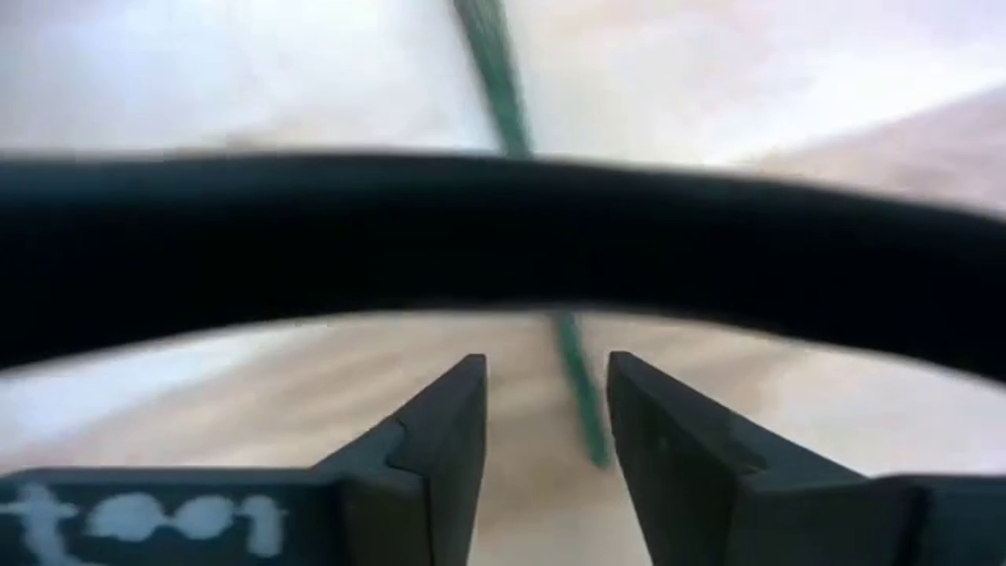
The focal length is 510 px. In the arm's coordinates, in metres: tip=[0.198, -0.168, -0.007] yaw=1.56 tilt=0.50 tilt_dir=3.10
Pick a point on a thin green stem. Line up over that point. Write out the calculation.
Thin green stem: pixel (587, 396)
Spot straight below the gripper: (548, 375)
Error right in the image: about 0.009 m
Error up in the image: about -0.005 m
Image right, in the arm's axes = (cos(yaw), sin(yaw)) = (cos(1.56), sin(1.56)) = (0.011, 1.000)
Image up, in the arm's axes = (-sin(yaw), cos(yaw)) = (-1.000, 0.011)
Move = error right * image right + error up * image up = 0.009 * (0.011, 1.000) + (-0.005) * (-1.000, 0.011) = (0.005, 0.009) m
New position = tip + move = (0.198, -0.168) + (0.005, 0.009) = (0.203, -0.159) m
Distance to move = sqrt(0.005^2 + 0.009^2) = 0.010 m
Lined up before the move (within 0.02 m)? 0.010 < 0.02, so yes
